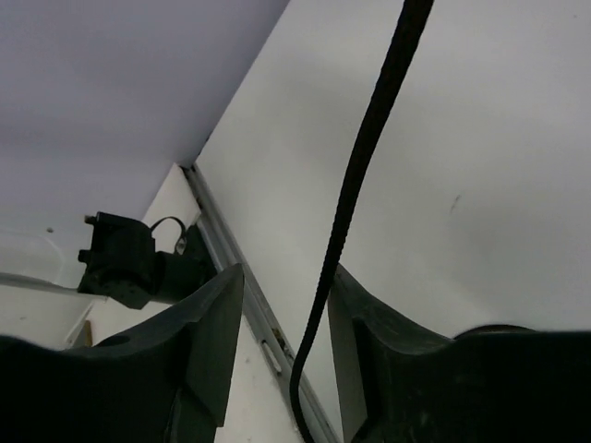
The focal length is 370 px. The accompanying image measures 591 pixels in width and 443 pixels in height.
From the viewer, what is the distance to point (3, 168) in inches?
22.20

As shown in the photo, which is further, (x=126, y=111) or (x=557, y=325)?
(x=126, y=111)

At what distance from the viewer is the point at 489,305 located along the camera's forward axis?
0.714 feet

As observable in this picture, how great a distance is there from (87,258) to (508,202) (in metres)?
0.37

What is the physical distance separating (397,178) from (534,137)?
9.9cm

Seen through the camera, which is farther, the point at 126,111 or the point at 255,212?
the point at 126,111

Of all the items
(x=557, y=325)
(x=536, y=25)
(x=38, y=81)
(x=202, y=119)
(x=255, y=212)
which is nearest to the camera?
(x=557, y=325)

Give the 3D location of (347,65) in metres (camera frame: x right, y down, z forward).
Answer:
(0.054, -0.170, 0.389)

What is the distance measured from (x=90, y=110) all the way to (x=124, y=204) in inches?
7.01

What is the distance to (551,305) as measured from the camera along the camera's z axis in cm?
19.5

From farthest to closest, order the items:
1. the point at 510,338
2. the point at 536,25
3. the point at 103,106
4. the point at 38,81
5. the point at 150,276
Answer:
the point at 103,106 → the point at 38,81 → the point at 150,276 → the point at 536,25 → the point at 510,338

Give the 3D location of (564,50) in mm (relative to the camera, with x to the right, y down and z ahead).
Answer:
(170, -110, 229)

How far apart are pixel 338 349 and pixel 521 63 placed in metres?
0.25

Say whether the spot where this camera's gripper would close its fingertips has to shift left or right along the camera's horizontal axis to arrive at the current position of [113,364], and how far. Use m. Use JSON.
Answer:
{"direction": "left", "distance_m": 0.018}

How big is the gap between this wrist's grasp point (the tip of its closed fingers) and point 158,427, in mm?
89

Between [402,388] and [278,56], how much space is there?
0.53 m

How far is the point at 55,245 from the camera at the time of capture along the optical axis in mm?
356

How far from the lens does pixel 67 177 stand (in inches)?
24.04

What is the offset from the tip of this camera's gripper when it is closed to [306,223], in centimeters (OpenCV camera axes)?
(1.4, -2.0, 21.3)

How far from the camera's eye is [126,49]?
1.794 feet

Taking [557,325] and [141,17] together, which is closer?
[557,325]

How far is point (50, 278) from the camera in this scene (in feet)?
1.18

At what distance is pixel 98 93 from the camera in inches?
22.13

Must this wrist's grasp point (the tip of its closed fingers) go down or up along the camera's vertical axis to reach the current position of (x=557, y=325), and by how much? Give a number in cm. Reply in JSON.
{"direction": "down", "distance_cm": 3.4}

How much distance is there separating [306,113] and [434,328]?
279 mm

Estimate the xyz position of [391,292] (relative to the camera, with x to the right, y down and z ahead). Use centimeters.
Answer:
(6.9, 5.0, 27.0)

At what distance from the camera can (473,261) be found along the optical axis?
0.23 meters
